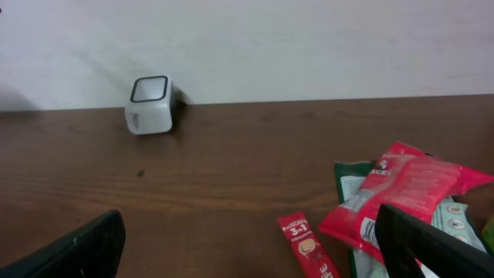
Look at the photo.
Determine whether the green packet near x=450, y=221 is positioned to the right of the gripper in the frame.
yes
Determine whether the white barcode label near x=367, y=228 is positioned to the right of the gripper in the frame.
yes
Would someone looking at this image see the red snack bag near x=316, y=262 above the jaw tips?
no
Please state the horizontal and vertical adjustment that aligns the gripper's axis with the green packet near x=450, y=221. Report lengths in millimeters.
right: 197 mm; down: 100 mm
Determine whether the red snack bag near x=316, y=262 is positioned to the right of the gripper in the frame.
yes
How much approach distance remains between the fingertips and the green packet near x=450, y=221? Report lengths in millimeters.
113 mm
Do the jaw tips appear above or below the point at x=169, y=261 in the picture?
above
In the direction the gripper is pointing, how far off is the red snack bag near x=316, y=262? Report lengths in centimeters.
9.8 cm
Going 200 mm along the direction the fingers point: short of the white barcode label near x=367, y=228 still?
no
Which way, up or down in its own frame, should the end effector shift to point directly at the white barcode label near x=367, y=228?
down
